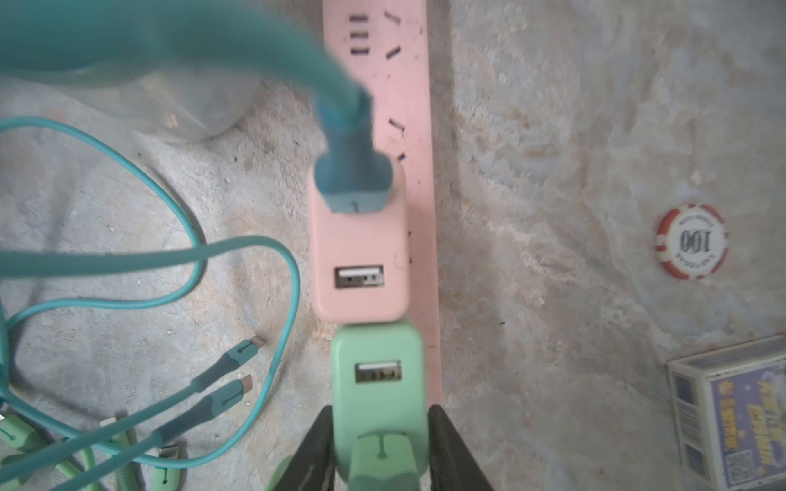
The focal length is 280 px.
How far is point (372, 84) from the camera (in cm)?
12.0
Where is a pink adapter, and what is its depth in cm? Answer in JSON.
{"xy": [359, 255], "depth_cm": 7.1}
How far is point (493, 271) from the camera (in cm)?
15.4
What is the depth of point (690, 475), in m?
0.160
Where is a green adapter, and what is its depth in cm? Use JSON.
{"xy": [379, 374], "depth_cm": 7.6}
